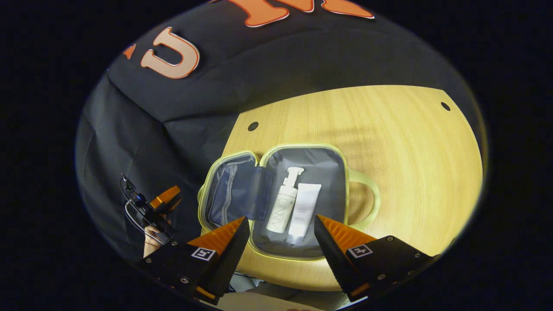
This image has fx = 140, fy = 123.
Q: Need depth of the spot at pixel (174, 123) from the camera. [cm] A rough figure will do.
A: The spot at pixel (174, 123) sits about 60 cm away.
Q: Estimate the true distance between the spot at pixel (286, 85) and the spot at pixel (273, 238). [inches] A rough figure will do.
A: The distance is about 22 in.
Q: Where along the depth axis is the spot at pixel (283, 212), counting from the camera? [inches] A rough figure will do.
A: Looks like 12 in.
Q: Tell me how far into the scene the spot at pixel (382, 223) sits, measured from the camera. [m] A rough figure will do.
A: Maybe 0.23 m.
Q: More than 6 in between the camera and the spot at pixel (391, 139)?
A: Yes.
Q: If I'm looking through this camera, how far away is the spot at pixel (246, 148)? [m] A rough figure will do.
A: 0.56 m from the camera.
